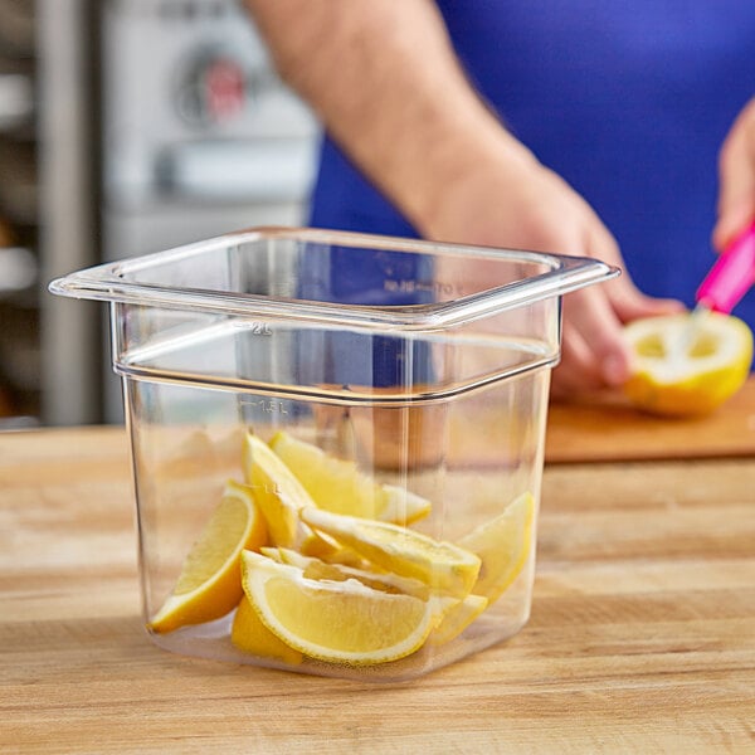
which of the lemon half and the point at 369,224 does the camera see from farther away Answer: the point at 369,224
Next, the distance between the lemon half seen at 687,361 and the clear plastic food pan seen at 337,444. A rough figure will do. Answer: 41 cm
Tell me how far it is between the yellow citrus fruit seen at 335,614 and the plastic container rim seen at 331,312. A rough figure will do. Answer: 12 cm
